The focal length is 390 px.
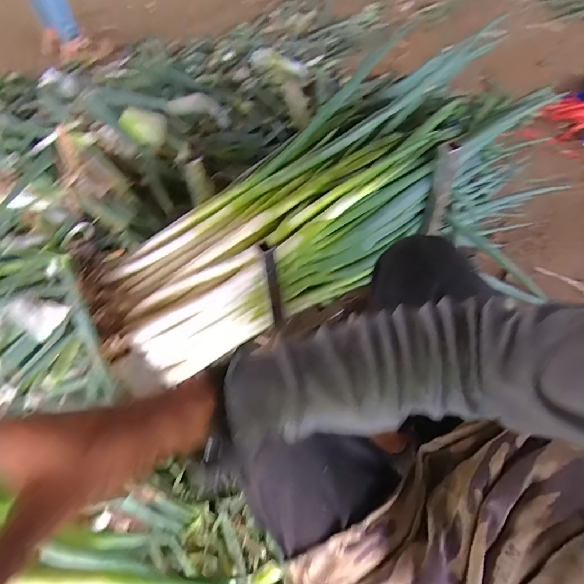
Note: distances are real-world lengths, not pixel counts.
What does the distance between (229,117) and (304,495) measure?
120.7 centimetres

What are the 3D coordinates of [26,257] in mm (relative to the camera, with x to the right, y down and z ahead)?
(-620, -80, 902)

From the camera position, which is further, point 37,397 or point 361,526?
point 37,397

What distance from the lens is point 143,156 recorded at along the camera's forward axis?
3.242 ft

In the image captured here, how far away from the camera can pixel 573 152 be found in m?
1.219

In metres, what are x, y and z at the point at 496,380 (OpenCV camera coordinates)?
(0.147, 0.063, 0.277)

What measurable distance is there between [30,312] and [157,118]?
1.811 feet

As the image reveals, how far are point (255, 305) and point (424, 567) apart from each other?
17.02 inches

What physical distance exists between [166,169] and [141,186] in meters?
0.084

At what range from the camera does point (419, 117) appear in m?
0.775

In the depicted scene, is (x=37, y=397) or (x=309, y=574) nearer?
(x=309, y=574)

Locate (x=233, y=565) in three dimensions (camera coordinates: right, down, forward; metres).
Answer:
(-0.099, 0.466, 0.658)

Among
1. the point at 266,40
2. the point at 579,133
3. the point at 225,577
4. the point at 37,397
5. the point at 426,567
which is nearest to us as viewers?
the point at 426,567

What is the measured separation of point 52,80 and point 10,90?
0.795 ft

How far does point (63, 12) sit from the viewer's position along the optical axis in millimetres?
1787

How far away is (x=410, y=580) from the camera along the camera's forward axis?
0.333m

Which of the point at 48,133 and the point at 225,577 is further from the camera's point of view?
the point at 48,133

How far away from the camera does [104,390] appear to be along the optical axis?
84.6 centimetres

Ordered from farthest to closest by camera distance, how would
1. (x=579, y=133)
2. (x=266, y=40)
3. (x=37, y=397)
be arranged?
1. (x=266, y=40)
2. (x=579, y=133)
3. (x=37, y=397)

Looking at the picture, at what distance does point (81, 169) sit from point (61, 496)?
91.2 cm

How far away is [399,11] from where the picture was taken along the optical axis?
6.114 feet

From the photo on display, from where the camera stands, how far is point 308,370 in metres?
0.283

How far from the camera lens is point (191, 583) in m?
0.654
